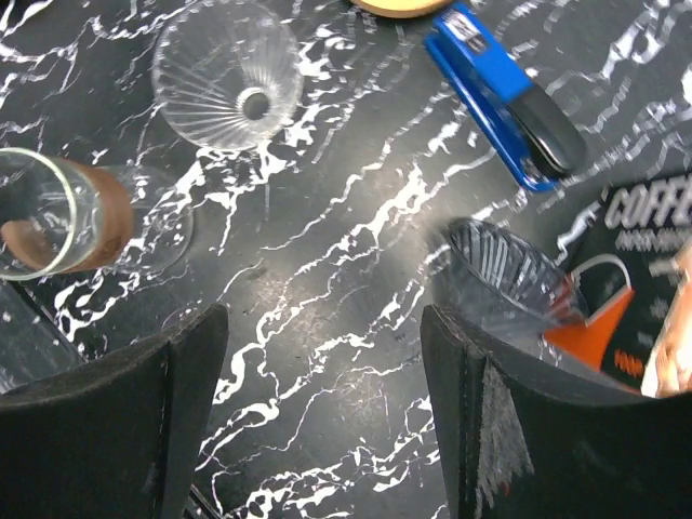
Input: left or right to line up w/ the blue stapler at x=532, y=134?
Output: It's right for the blue stapler.
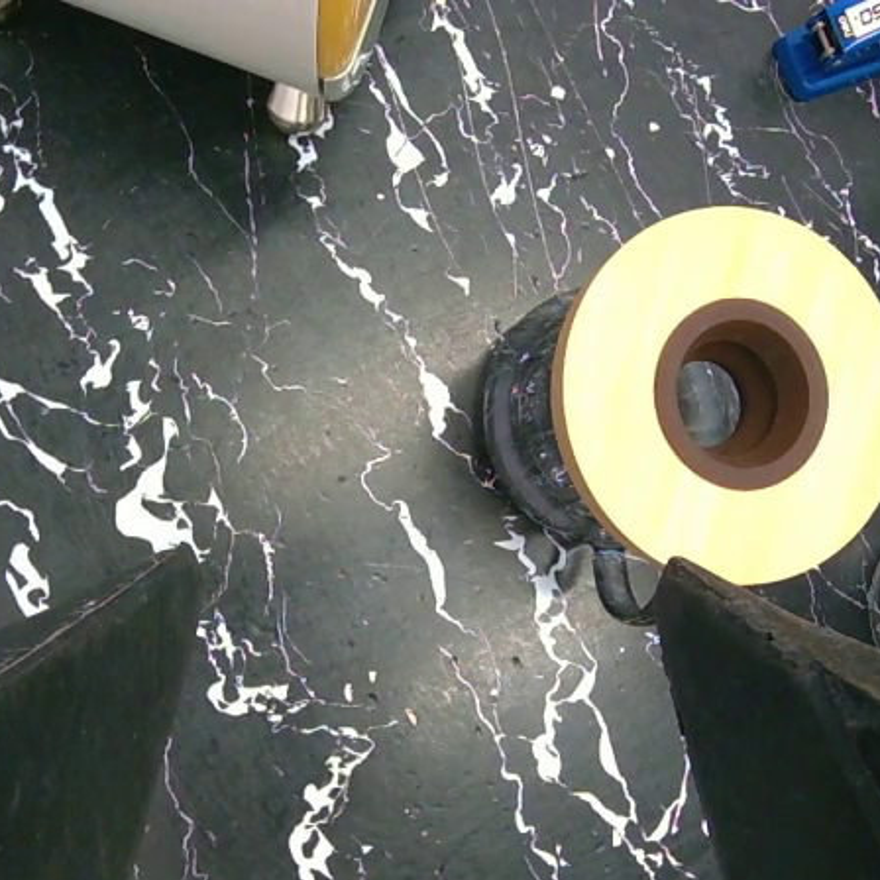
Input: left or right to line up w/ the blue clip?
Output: It's right for the blue clip.
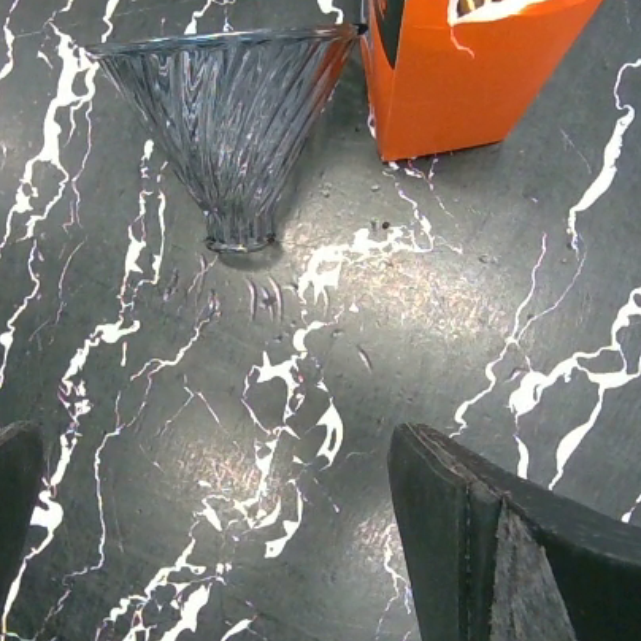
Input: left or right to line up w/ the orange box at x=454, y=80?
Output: It's right for the orange box.
